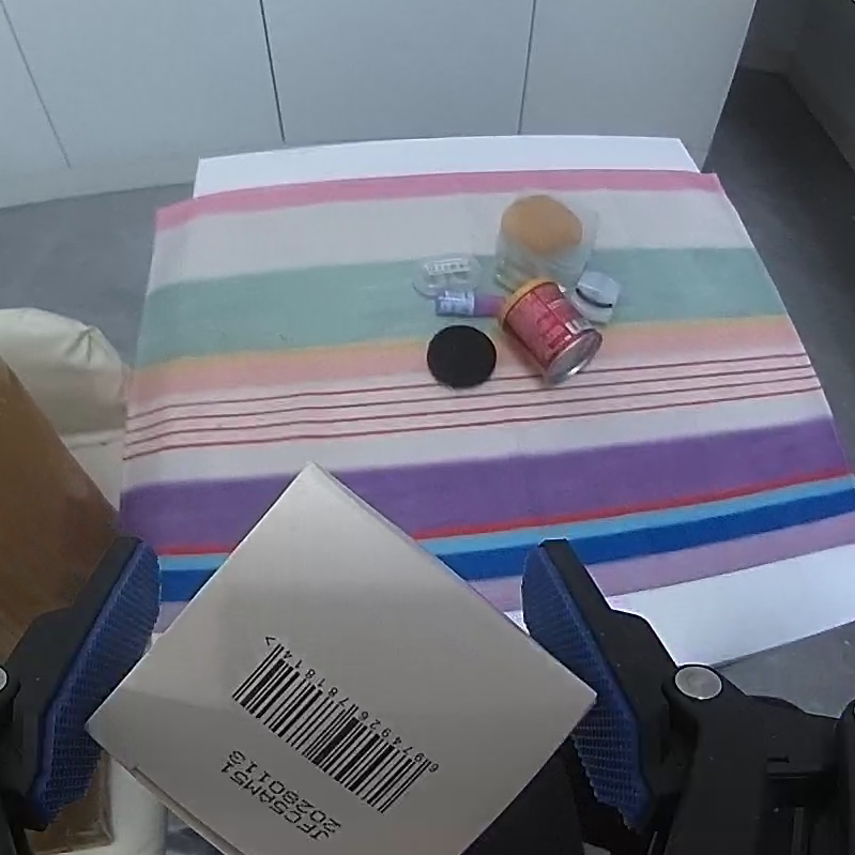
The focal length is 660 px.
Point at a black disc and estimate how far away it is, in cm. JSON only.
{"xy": [462, 359], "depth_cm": 50.0}
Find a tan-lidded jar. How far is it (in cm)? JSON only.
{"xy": [543, 239], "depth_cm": 51.6}
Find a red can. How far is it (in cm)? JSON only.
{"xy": [546, 330], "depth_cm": 45.7}
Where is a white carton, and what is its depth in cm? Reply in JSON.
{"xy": [342, 704], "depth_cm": 7.2}
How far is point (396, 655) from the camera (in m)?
0.074
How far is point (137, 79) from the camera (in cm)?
110.3
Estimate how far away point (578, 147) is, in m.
0.639
